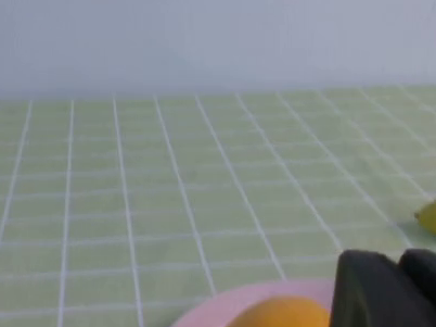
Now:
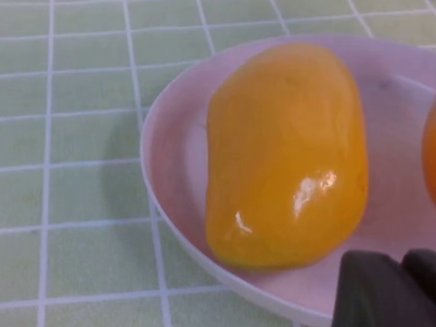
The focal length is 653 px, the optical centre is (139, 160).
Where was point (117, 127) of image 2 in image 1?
out of view
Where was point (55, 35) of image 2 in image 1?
[67, 273]
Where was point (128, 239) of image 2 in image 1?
out of view
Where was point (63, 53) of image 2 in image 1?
[74, 291]
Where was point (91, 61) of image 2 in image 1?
[100, 298]
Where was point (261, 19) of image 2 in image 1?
[257, 258]
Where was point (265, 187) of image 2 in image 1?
out of view
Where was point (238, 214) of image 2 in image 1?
out of view
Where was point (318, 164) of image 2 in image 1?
out of view
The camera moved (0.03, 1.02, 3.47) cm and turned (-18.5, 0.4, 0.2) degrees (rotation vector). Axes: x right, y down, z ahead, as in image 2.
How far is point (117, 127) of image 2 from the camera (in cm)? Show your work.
In image 1: out of view, so can't triangulate
Depth ≈ 33.8 cm
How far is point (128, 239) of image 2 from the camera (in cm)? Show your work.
In image 1: out of view, so can't triangulate
Depth ≈ 28.1 cm
